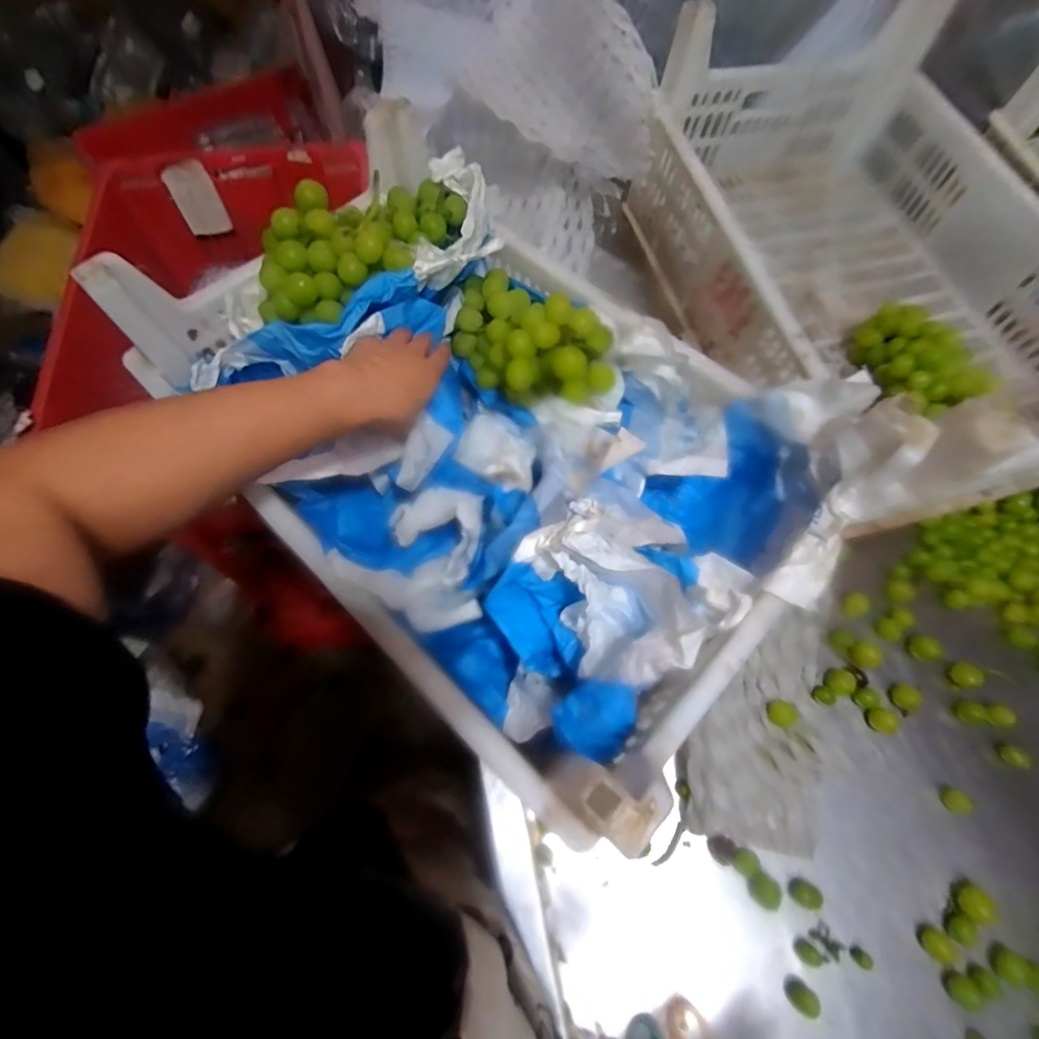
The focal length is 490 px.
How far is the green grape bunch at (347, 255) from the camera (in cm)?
48.5
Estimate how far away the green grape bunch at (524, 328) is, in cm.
50.3
